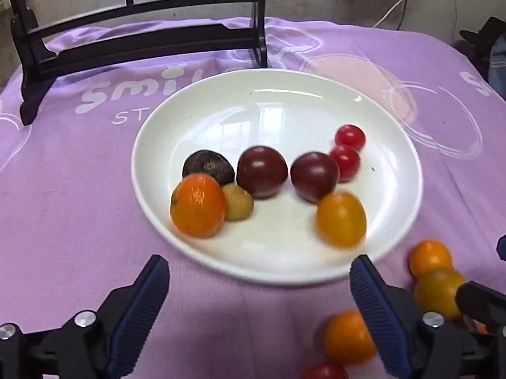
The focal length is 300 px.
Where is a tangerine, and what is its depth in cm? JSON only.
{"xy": [198, 212], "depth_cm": 19.1}
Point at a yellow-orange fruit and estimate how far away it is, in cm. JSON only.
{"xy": [341, 219], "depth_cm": 19.3}
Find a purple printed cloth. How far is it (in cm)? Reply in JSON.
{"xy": [46, 205], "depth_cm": 23.1}
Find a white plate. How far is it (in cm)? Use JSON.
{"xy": [263, 84], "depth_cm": 32.8}
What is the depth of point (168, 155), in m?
0.27
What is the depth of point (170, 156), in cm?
26.7
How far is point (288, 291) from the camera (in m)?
0.20
